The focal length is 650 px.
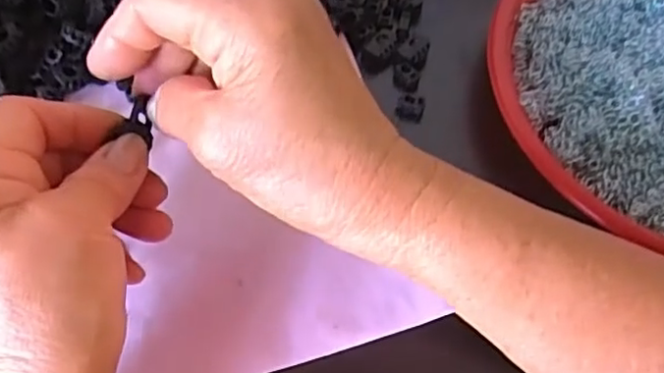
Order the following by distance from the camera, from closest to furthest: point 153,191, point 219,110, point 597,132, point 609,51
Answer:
point 219,110
point 153,191
point 597,132
point 609,51

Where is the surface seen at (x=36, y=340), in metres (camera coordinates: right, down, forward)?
(-0.095, 0.050, 0.209)

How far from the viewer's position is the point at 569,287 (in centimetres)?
23.3

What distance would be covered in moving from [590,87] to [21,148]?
274mm

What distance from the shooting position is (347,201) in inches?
8.81

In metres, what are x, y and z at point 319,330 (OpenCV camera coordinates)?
(-0.006, 0.067, 0.298)

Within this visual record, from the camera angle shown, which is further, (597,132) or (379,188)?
(597,132)

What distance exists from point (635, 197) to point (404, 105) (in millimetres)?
132

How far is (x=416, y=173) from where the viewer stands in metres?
0.232

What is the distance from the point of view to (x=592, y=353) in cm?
23.6

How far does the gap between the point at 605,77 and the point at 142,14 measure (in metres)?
0.242

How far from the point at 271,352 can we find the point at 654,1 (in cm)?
30.5

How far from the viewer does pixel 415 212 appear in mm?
228

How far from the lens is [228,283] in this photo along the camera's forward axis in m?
0.310

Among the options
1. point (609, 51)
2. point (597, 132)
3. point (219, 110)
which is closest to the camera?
point (219, 110)

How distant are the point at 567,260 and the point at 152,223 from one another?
0.575ft

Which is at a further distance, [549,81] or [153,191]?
[549,81]

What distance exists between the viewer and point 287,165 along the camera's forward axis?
21.9cm

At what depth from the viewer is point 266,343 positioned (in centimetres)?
29.5

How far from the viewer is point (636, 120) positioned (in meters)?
0.335

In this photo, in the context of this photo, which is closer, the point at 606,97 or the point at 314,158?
the point at 314,158

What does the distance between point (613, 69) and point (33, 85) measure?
0.311 m

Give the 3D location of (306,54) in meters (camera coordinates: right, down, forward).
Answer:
(-0.008, -0.042, 0.213)
